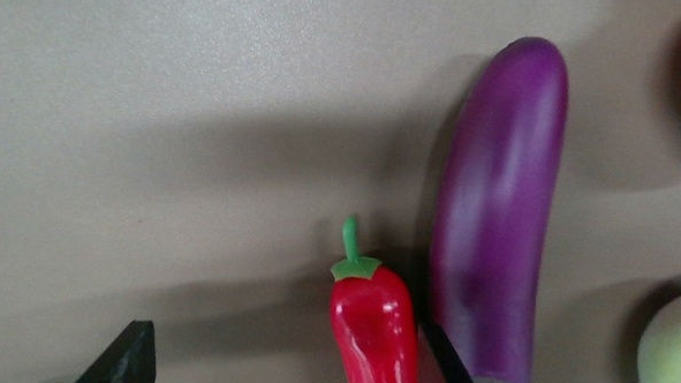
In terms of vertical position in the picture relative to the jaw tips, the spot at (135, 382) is further down.
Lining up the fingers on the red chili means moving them 3 centimeters right and 1 centimeter up.
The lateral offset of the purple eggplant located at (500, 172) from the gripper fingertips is 7 centimeters right.
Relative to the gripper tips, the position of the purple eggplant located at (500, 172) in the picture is higher.
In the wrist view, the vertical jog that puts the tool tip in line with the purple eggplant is 6 centimeters up.
